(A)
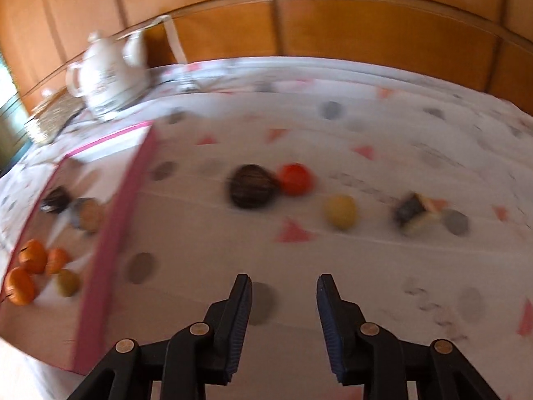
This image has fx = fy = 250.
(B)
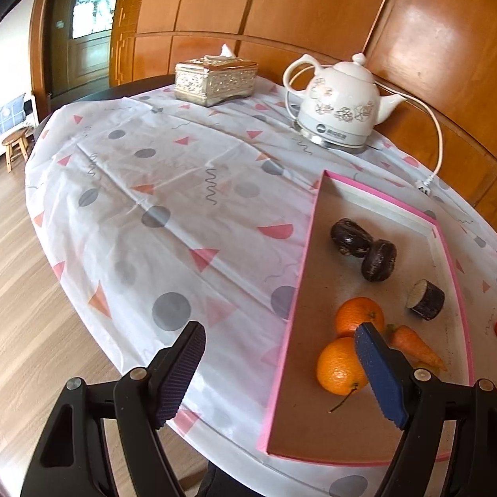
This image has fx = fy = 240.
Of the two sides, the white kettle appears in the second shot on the right.
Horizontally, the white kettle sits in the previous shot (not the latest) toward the left.
